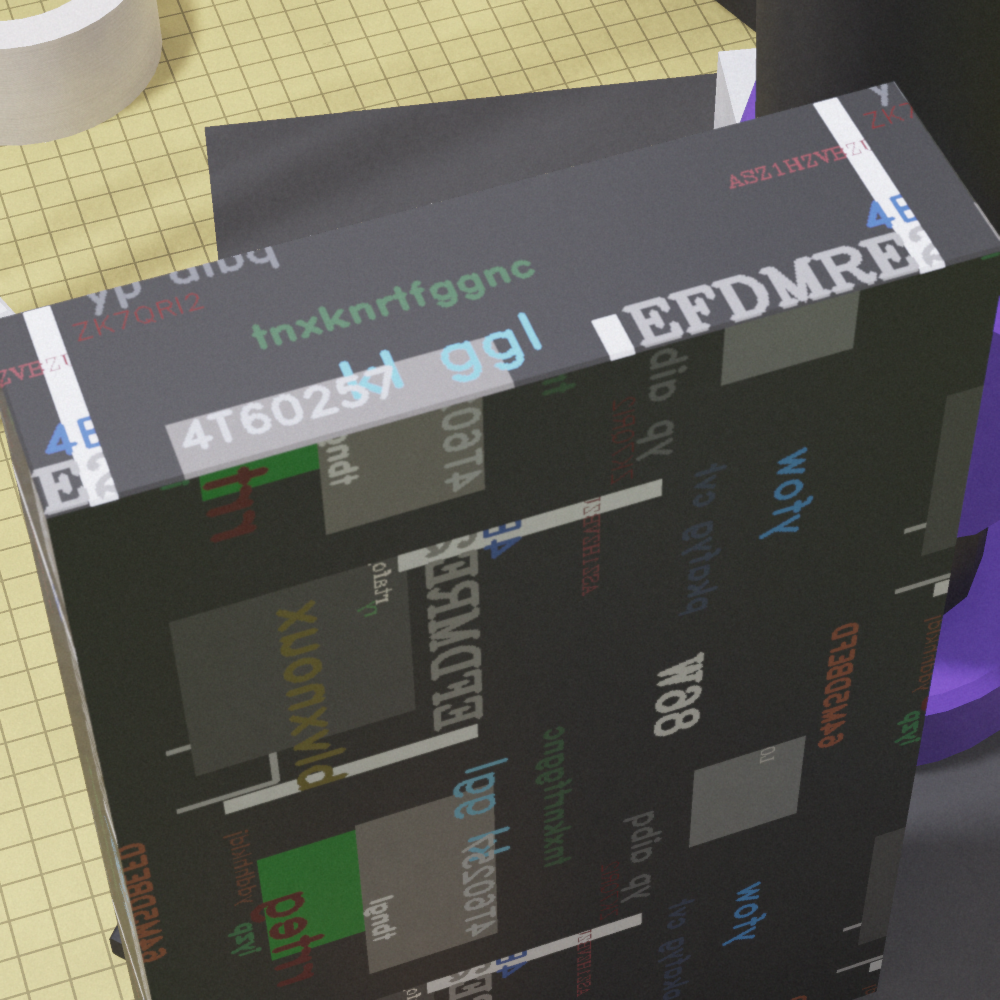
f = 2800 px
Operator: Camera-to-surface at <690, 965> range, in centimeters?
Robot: 77.2 centimeters
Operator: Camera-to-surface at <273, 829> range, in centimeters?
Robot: 65.1 centimeters
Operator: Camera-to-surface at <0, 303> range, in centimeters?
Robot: 94.6 centimeters
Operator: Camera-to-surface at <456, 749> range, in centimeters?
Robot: 65.3 centimeters
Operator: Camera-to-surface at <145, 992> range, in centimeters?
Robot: 70.9 centimeters
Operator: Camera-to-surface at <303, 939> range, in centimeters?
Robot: 69.2 centimeters
